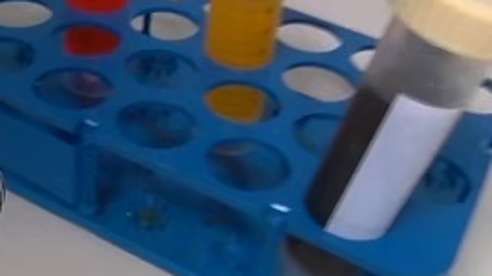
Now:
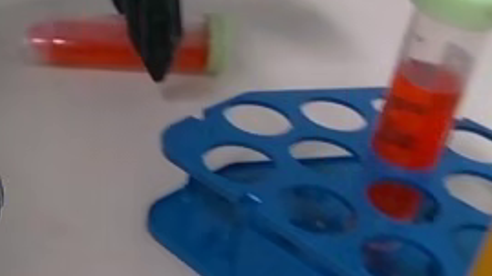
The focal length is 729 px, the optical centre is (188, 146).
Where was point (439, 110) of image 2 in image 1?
out of view
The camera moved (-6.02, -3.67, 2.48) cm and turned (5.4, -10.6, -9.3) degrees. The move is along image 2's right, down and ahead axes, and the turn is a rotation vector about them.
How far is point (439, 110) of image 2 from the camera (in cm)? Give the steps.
In image 1: out of view, so can't triangulate
Estimated depth ≈ 27.6 cm
